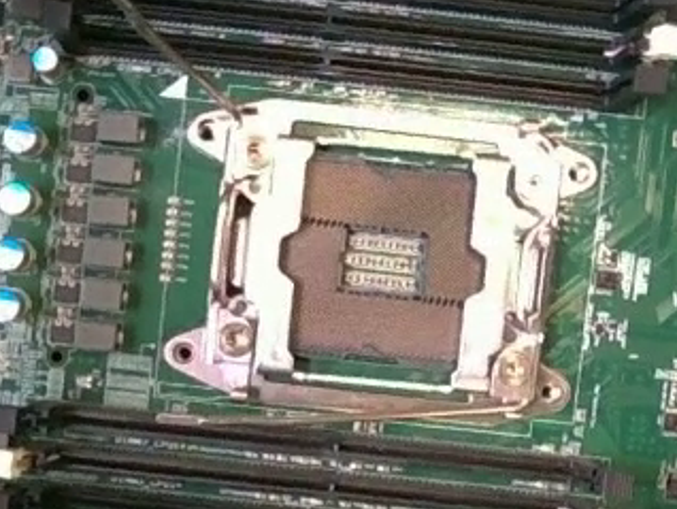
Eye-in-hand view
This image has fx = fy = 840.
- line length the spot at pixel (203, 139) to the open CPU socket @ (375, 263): 5.5 centimeters
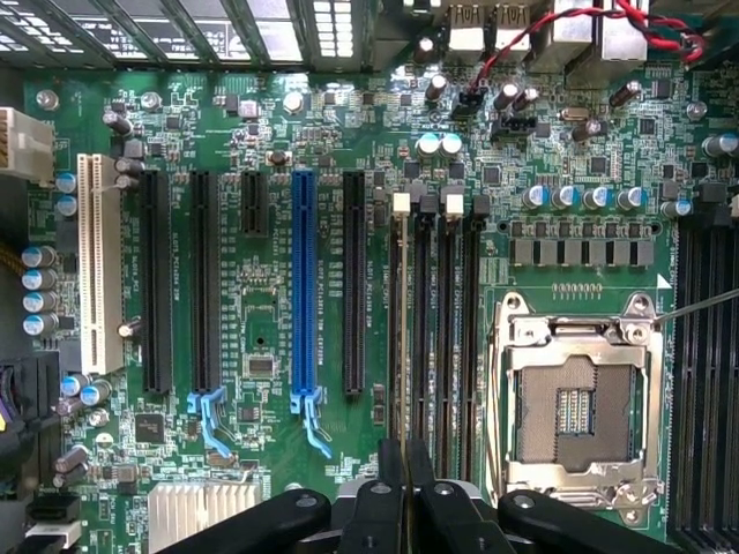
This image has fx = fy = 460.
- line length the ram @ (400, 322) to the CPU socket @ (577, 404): 8.6 centimeters
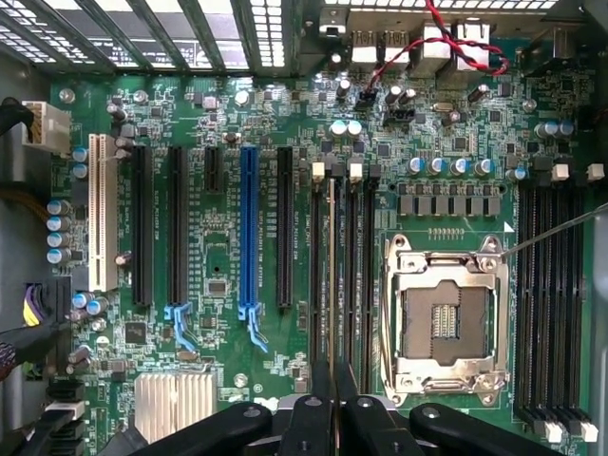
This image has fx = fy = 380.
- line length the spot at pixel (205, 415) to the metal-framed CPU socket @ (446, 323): 15.3 centimeters
